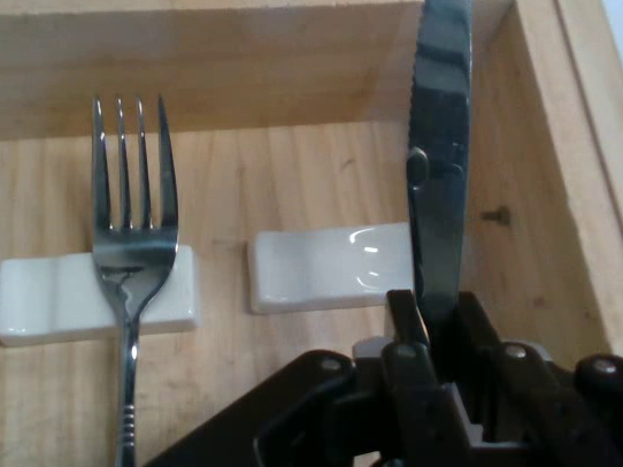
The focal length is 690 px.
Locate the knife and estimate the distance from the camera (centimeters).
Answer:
(443, 114), 16.4 centimeters

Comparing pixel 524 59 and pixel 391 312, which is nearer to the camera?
pixel 391 312

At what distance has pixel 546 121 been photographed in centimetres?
24.3

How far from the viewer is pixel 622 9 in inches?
16.00

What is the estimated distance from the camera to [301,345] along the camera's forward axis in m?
0.29

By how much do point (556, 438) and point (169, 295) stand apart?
0.20 meters

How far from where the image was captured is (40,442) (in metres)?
0.27

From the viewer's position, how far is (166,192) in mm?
278

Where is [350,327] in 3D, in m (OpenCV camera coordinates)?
(0.016, 0.040, 0.298)

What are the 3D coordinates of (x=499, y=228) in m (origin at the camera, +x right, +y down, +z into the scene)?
(0.077, -0.002, 0.287)

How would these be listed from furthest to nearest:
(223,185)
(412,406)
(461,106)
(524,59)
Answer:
(223,185) → (524,59) → (461,106) → (412,406)

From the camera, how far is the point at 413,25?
0.27m

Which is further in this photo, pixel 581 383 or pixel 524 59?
pixel 524 59

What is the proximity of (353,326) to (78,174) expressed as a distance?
0.455 ft

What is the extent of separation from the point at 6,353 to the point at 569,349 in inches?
8.37

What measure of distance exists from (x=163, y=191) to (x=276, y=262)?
5.4 centimetres

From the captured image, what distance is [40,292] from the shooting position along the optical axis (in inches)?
10.74

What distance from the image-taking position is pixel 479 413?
14.8 cm
